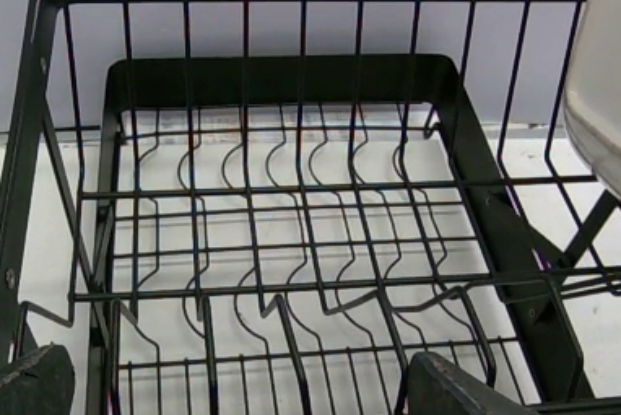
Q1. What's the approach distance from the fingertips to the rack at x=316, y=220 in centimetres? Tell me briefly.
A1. The rack at x=316, y=220 is 27.1 cm ahead.

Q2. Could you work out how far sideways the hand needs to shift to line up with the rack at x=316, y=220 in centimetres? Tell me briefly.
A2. I'd say 4.7 cm right.

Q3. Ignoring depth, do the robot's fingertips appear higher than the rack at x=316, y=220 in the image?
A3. No.

